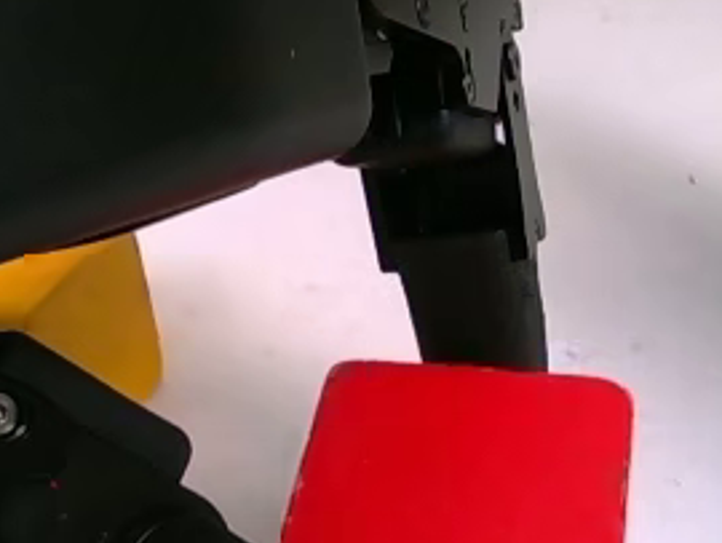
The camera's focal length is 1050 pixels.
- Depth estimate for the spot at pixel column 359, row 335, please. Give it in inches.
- Approx. 10.4 inches.
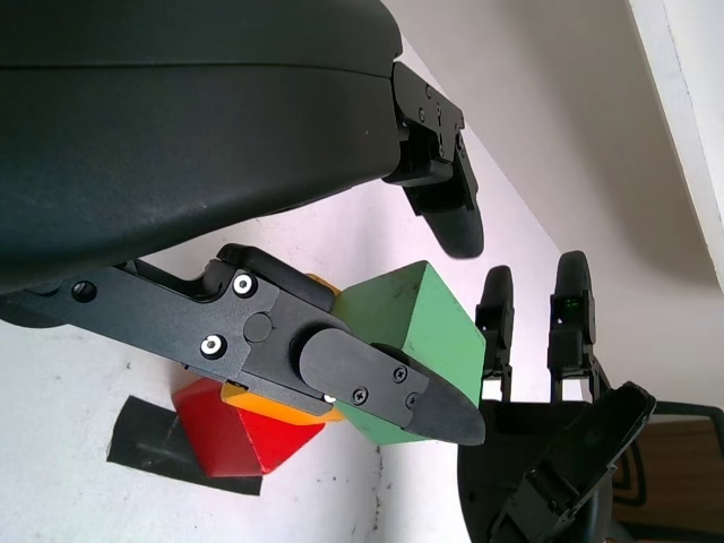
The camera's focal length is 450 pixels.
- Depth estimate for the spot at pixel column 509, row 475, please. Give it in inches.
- Approx. 9.5 inches.
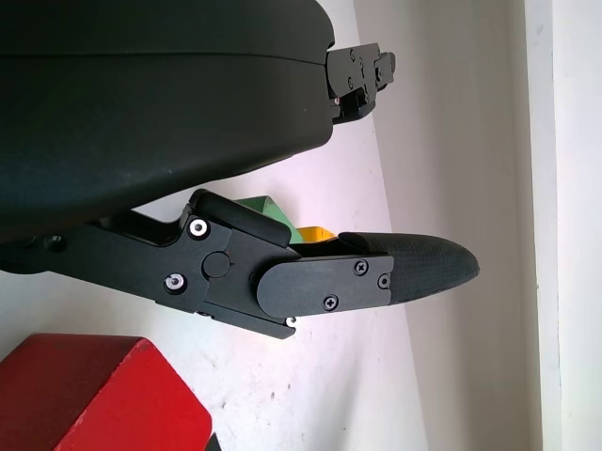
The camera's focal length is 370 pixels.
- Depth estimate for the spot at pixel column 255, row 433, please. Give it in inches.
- Approx. 8.6 inches.
